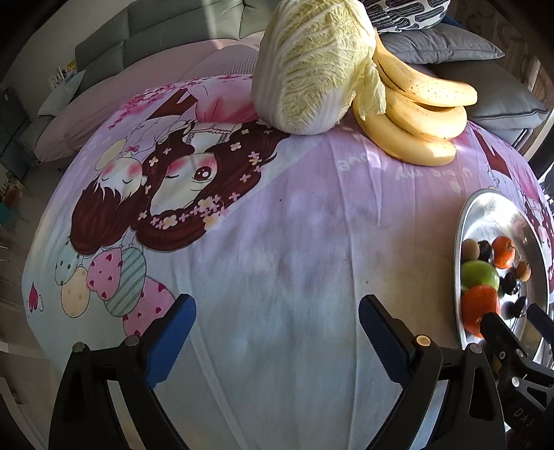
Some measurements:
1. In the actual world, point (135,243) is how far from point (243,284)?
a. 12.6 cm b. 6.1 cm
a
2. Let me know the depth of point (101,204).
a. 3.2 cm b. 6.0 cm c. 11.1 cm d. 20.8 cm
d
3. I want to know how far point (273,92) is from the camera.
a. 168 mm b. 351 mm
a
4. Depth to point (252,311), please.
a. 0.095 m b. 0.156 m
b
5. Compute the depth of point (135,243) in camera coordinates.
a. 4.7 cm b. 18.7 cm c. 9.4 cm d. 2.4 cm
b
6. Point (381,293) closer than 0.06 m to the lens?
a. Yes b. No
b
